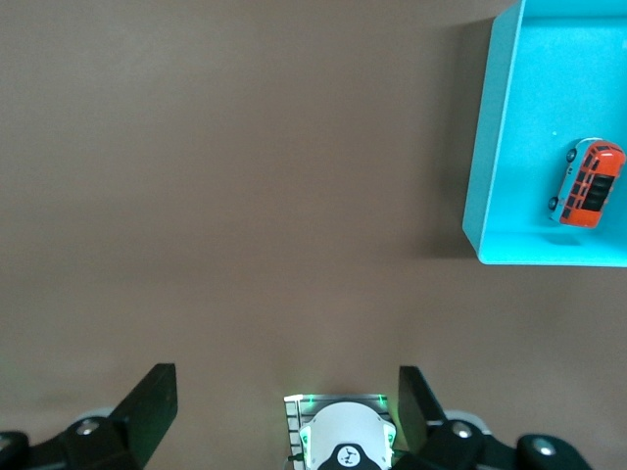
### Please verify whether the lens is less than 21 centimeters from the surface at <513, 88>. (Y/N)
N

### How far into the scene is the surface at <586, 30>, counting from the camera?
It's about 48.8 centimeters away.

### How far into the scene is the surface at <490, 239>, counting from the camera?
Close to 57.8 centimeters.

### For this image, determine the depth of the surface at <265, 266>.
62.6 centimeters, roughly.

